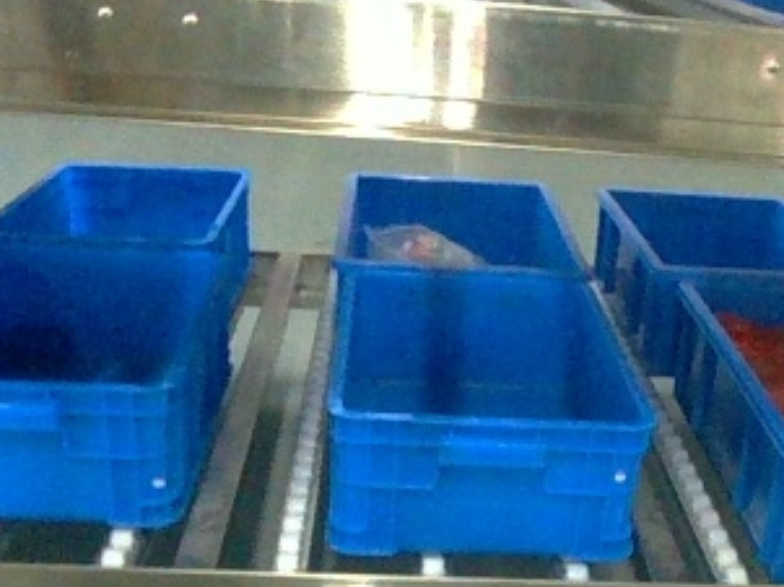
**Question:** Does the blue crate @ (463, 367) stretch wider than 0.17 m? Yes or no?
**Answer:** yes

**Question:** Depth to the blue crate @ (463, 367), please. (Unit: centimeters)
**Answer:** 142.5

